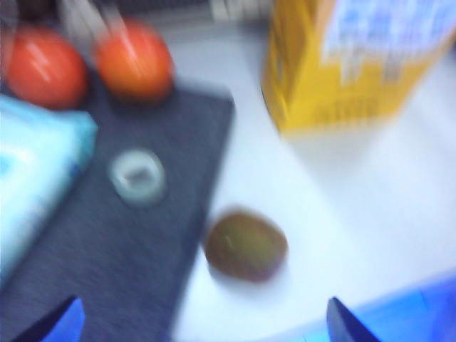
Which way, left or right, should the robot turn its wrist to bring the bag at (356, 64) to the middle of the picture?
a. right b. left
a. right
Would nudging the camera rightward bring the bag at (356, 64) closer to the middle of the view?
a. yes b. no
a. yes
